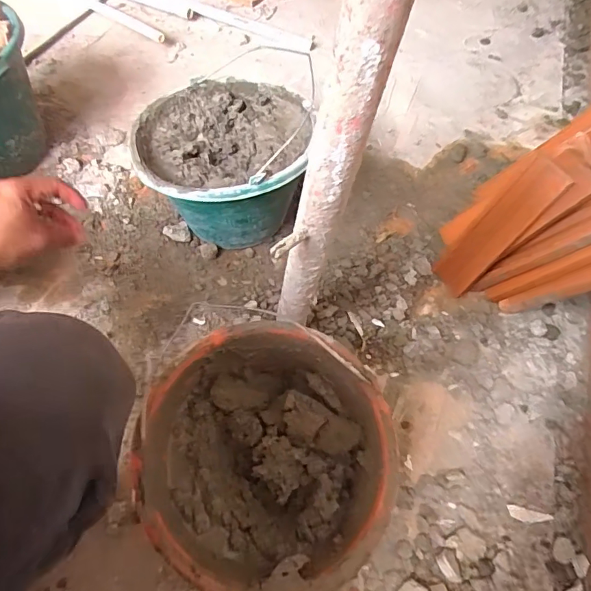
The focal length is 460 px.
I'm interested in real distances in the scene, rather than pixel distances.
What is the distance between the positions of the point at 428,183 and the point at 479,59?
1.451 ft

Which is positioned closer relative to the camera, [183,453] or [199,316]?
[183,453]

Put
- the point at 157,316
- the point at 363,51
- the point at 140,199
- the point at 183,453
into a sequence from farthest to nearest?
the point at 140,199 → the point at 157,316 → the point at 183,453 → the point at 363,51

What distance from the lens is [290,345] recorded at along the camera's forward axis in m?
0.503

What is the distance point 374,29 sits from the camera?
0.881 ft

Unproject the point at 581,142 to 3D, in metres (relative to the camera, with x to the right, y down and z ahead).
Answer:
(0.362, -0.198, 0.610)

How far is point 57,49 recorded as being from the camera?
1.012 metres

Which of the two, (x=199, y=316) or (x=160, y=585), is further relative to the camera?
(x=199, y=316)

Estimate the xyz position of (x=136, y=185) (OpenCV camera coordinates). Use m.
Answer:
(-0.293, -0.203, 0.815)

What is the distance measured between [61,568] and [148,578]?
9.9 centimetres

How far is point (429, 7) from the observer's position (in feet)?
3.839

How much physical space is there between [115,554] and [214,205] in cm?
43.1

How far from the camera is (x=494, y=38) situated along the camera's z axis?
3.623 feet

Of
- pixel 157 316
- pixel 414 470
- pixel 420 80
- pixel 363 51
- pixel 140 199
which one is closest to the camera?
pixel 363 51

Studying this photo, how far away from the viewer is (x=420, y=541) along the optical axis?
0.556 metres

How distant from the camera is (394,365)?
0.669 m

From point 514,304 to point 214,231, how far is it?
1.500 feet

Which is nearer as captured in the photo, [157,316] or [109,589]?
[109,589]

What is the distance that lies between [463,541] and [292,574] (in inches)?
9.64

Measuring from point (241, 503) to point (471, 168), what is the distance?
71.3cm

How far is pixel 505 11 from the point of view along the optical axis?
1165mm

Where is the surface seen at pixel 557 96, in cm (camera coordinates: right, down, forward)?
(55.5, -42.7, 100.8)

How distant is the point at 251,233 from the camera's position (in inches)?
27.96
